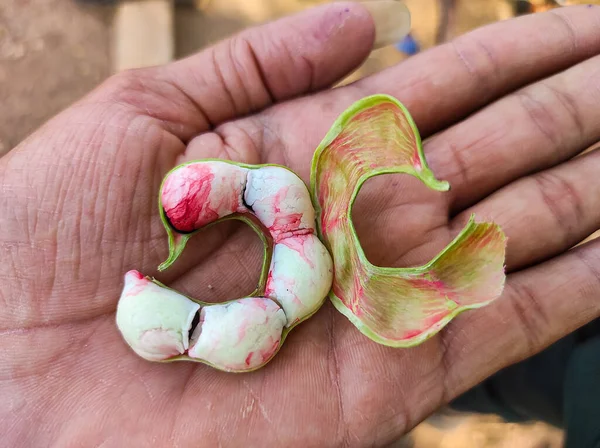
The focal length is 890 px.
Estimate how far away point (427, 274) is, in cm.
21.7
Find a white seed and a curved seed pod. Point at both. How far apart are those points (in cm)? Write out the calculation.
White seed: pixel (238, 333), depth ~ 21.8 cm
Curved seed pod: pixel (383, 287), depth ~ 22.5 cm
Offset across the image ~ 3.8 cm
Depth offset = 22.5 - 21.8 = 0.7 cm
Total distance = sqrt(offset across the image**2 + depth offset**2) = sqrt(3.8**2 + 0.7**2) = 3.9 cm
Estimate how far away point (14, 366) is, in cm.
22.9
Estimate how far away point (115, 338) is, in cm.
23.4
